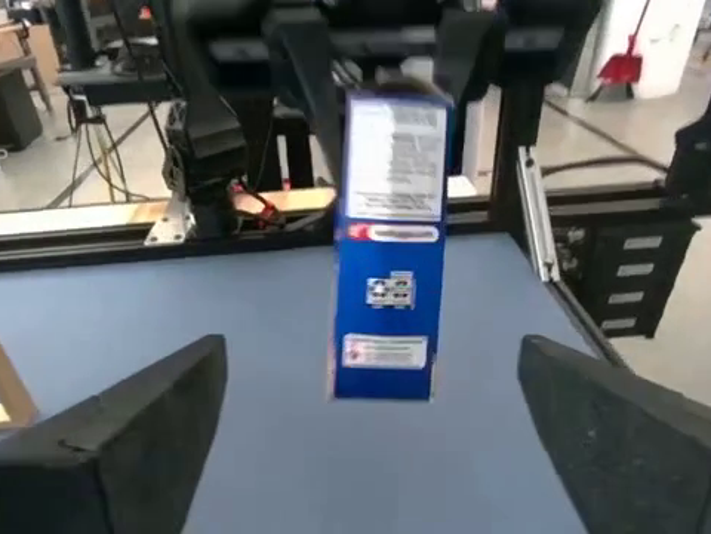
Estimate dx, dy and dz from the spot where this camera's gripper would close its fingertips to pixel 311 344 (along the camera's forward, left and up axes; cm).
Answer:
(32.7, 4.5, -5.1)

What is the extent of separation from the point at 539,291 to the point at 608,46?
392.0 cm

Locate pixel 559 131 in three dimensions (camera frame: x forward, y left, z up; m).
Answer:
(3.312, -1.372, 0.917)

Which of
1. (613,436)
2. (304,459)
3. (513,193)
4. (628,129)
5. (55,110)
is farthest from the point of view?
(55,110)

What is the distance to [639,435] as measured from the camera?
7.2cm

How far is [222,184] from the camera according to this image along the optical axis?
0.56m

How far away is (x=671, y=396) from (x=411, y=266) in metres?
0.10

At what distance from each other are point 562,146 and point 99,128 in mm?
2817

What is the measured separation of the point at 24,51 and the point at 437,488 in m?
5.41

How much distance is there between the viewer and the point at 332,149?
208 mm

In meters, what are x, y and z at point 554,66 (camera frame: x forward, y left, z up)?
(0.234, -0.095, 0.096)

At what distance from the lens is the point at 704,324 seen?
1.70m

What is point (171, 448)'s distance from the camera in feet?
0.25

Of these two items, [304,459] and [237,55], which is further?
[304,459]

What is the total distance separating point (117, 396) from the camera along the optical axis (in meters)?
0.07

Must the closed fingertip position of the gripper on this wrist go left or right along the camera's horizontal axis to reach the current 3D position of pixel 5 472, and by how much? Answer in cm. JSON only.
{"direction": "left", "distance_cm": 3.7}

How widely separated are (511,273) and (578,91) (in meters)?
4.01

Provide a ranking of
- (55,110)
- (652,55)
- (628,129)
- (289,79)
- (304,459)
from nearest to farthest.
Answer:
(289,79) → (304,459) → (628,129) → (652,55) → (55,110)

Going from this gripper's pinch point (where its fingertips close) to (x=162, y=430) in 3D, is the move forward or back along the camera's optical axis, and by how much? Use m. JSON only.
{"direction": "back", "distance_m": 0.037}

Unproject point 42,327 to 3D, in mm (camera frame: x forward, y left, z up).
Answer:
(476, 324, -62)

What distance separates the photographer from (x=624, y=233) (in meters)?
0.60

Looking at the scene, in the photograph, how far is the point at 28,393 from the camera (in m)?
0.37

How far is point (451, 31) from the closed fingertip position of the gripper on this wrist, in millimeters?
159

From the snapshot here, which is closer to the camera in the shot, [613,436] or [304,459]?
[613,436]

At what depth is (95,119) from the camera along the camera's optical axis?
1011mm

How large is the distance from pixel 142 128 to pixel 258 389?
3.97m

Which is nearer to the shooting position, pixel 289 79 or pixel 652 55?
pixel 289 79
